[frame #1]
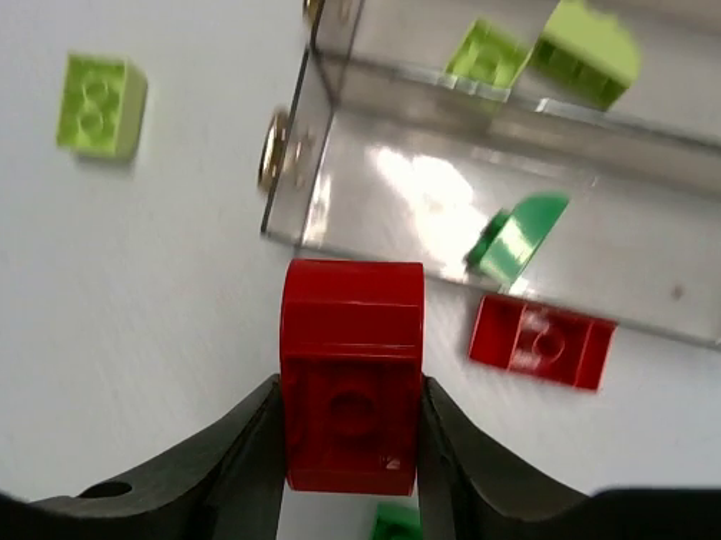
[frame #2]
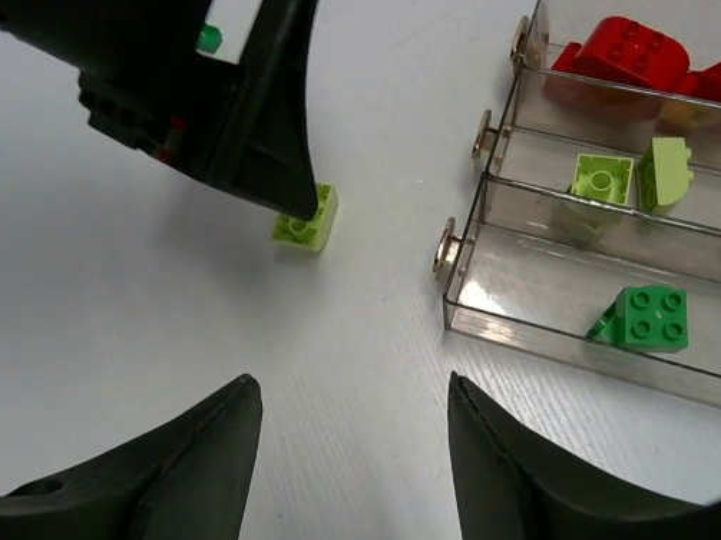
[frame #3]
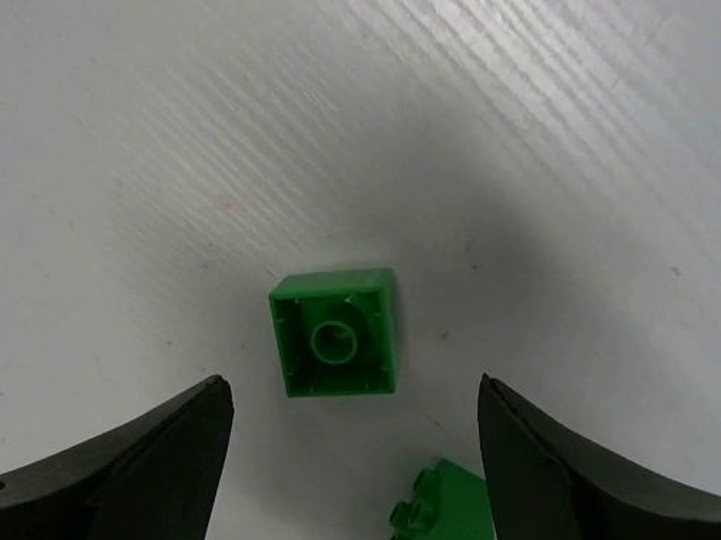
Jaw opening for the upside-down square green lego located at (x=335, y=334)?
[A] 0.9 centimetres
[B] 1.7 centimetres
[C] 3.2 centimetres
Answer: [C]
